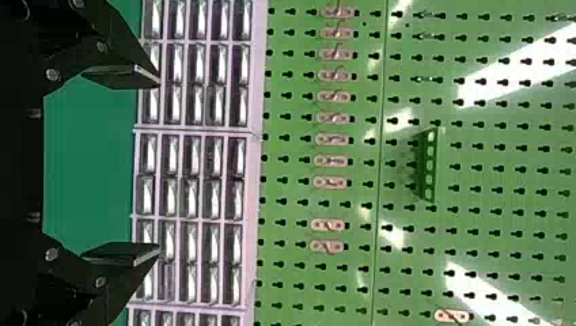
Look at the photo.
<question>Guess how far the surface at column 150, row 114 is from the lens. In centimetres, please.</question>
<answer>54.6 cm</answer>
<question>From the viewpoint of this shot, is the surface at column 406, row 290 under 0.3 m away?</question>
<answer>nope</answer>
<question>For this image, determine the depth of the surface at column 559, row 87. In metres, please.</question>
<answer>0.659 m</answer>
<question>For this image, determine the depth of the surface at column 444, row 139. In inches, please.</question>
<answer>26.5 in</answer>
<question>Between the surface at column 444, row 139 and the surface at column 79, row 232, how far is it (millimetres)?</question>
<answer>731 mm</answer>
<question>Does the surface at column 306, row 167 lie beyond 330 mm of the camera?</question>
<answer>yep</answer>
